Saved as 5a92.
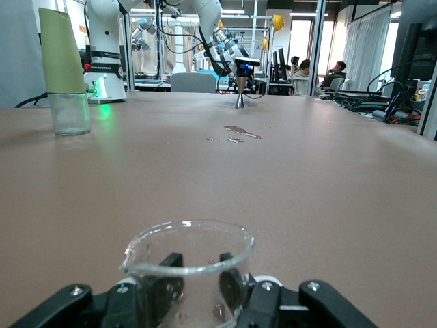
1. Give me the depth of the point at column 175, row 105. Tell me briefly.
Close to 106.2 centimeters.
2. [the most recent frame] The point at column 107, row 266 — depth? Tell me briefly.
Somewhere near 18.9 centimeters.
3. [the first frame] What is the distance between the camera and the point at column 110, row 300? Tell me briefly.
10.5 centimeters, roughly.
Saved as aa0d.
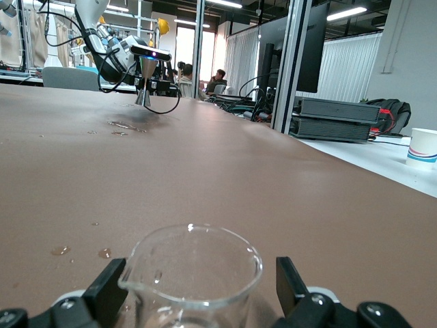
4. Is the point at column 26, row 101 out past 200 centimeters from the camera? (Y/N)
N.
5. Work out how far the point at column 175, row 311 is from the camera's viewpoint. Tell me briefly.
Approximately 14.5 centimeters.
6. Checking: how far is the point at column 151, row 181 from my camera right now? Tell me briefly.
The camera is 33.0 centimeters from the point at column 151, row 181.
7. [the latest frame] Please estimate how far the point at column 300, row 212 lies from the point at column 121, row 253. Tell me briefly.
About 18.7 centimeters apart.
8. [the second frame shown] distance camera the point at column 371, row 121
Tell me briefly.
Around 80.4 centimeters.
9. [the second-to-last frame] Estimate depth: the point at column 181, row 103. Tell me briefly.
111.7 centimeters or so.
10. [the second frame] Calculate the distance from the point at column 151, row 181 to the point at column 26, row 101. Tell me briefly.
Around 80.2 centimeters.
